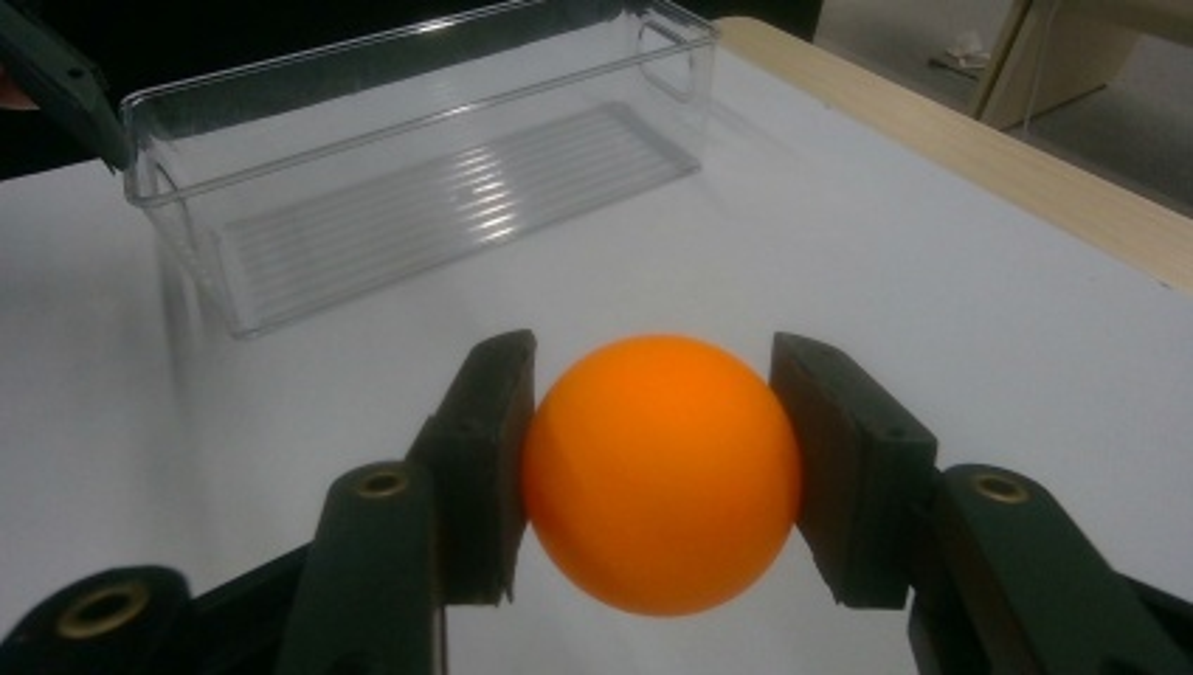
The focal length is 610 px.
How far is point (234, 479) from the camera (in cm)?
22.0
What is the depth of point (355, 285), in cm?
28.5
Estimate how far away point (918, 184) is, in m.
0.329
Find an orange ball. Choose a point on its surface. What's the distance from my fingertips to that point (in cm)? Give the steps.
Where the fingertips would meet: pixel (643, 372), depth ≈ 11.2 cm
Orange ball: pixel (659, 454), depth ≈ 7.1 cm
Forward = object depth - fingertip depth = 7.1 - 11.2 = -4.1 cm
Right of the fingertips ≈ -0.1 cm
Down from the fingertips ≈ 0.7 cm
Distance = sqrt(forward^2 + right^2 + down^2) = sqrt((-4.1)^2 + (-0.1)^2 + 0.7^2) = 4.2 cm
